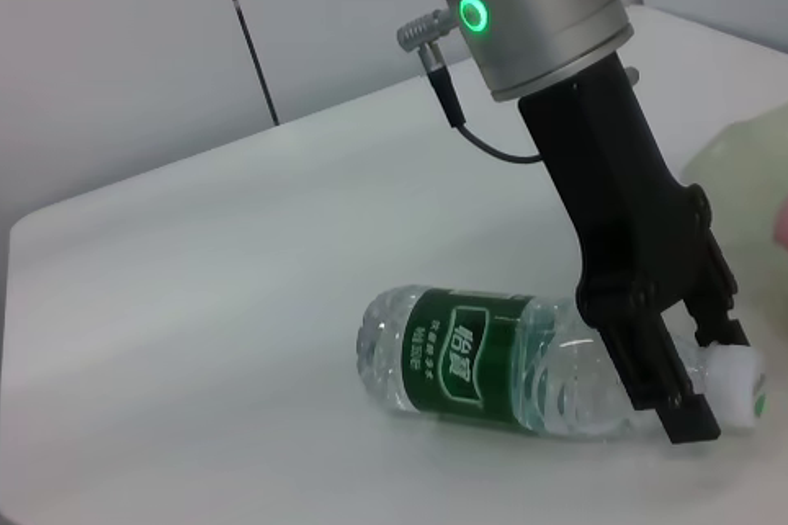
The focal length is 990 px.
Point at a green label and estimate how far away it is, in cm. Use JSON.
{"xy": [456, 344], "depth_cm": 43.2}
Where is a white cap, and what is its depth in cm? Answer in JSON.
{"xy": [733, 388], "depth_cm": 39.3}
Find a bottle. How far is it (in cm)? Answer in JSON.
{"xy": [515, 360], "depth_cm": 42.0}
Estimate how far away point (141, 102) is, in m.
0.849
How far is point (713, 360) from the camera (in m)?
0.400
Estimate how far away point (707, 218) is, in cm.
37.7
